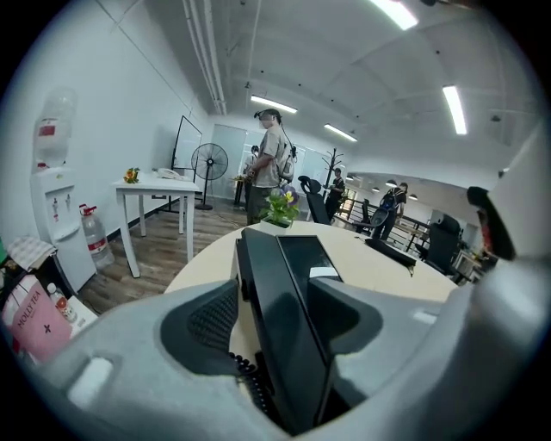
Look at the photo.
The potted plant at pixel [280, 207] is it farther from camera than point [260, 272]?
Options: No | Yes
Yes
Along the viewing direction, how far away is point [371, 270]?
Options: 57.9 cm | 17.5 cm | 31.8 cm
31.8 cm
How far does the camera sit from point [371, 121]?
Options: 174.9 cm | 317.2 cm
317.2 cm
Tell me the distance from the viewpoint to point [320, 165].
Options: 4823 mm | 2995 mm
4823 mm
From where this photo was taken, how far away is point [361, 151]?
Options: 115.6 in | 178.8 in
178.8 in
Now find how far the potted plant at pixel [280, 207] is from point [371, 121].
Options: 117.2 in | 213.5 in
213.5 in
